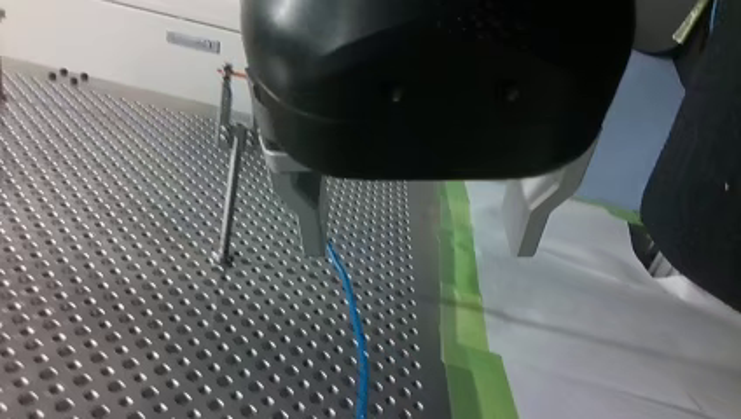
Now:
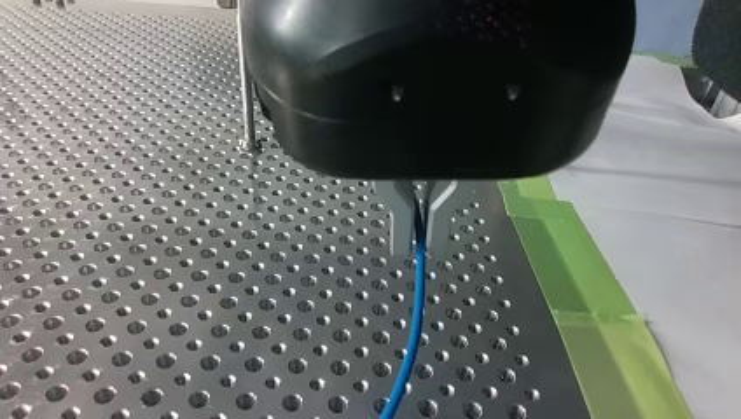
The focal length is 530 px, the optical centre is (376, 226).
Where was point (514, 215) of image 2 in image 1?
[447, 362]
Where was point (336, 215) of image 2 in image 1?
[287, 343]
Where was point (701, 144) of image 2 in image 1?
[631, 304]
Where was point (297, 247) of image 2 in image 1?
[246, 372]
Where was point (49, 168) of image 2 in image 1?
[33, 260]
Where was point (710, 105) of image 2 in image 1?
[649, 264]
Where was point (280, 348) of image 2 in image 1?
out of view
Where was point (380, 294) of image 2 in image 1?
out of view
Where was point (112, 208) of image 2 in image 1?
[84, 311]
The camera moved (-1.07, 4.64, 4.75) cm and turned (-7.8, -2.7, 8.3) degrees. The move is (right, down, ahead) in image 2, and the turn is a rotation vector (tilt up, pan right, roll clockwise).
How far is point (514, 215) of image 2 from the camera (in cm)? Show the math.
Match in image 1: (447, 362)
Lens distortion: small
Corrected for the turn = (447, 362) rotated by (7.8, 2.7, -8.3) degrees = (484, 275)
Parallax in y = 275 - 215 = 60 px
Pixels from centre = 275 - 226 = 49 px
Depth = (focal length * move down - pixels from centre * move ahead) / parallax = (530 * 4.64 - 49 * 4.75) / 60 = (2459.2 - 232.75) / 60 = 2226.45 / 60 = 37.1 cm
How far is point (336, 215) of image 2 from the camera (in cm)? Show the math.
Match in image 1: (287, 343)
Lens distortion: small
Corrected for the turn = (287, 343) rotated by (7.8, 2.7, -8.3) degrees = (326, 278)
Parallax in y = 278 - 215 = 63 px
Pixels from centre = 278 - 226 = 52 px
Depth = (focal length * move down - pixels from centre * move ahead) / parallax = (530 * 4.64 - 52 * 4.75) / 63 = (2459.2 - 247) / 63 = 2212.2 / 63 = 35.1 cm
